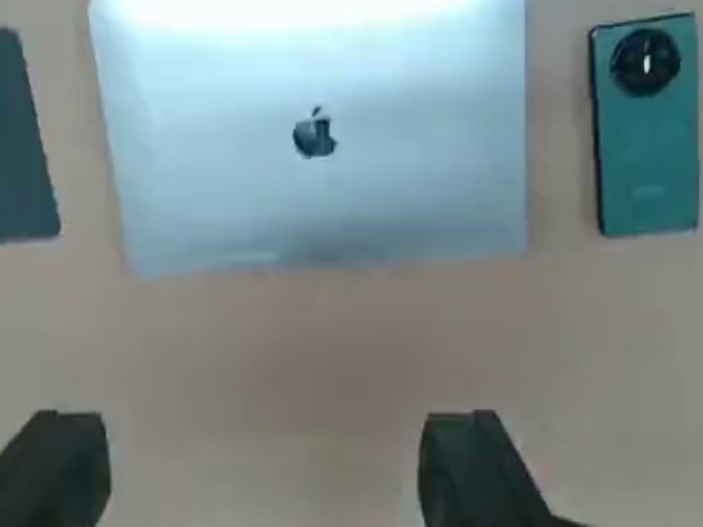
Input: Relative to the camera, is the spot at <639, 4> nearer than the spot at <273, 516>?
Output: yes
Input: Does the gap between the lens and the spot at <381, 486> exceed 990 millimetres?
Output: no
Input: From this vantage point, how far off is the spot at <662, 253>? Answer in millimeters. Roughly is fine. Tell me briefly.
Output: The spot at <662, 253> sits about 572 millimetres away.
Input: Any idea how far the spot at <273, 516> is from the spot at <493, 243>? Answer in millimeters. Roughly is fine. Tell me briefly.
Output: Looks like 308 millimetres.
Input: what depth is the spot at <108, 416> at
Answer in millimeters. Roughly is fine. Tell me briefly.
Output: 622 millimetres or so.
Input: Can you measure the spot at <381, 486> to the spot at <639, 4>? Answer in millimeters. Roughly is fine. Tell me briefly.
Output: Around 433 millimetres, point to point.
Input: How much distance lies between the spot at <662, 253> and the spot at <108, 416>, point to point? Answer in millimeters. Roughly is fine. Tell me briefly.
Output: roughly 465 millimetres
